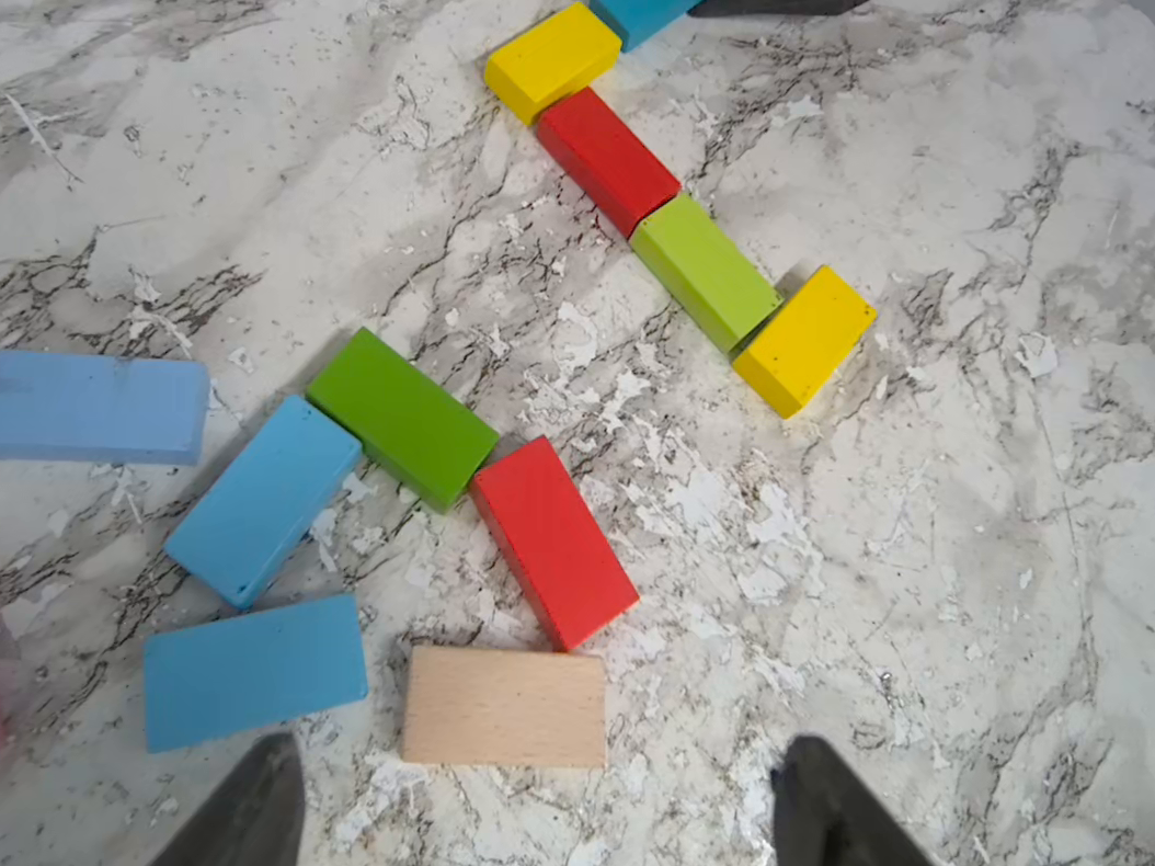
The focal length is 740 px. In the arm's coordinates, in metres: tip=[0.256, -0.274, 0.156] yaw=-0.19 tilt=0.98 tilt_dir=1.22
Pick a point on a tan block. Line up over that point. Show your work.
Tan block: at (504, 707)
Where the gripper would land: (430, 766)
Gap right in the picture ≈ 0.021 m
Gap up in the picture ≈ 0.014 m
Picture right, in the arm's axes = (cos(yaw), sin(yaw)) = (cos(-0.19), sin(-0.19)) = (0.982, -0.189)
Picture up, in the arm's axes = (-sin(yaw), cos(yaw)) = (0.189, 0.982)
Move = gap right × picture right + gap up × picture up = 0.021 × (0.982, -0.189) + 0.014 × (0.189, 0.982) = (0.023, 0.010) m
Goal = tip + move = (0.256, -0.274) + (0.023, 0.010) = (0.279, -0.264) m
Length of the move = √(0.023² + 0.010²) = 0.025 m
Lined up already (within 0.02 m)? 0.025 ≥ 0.02, so no
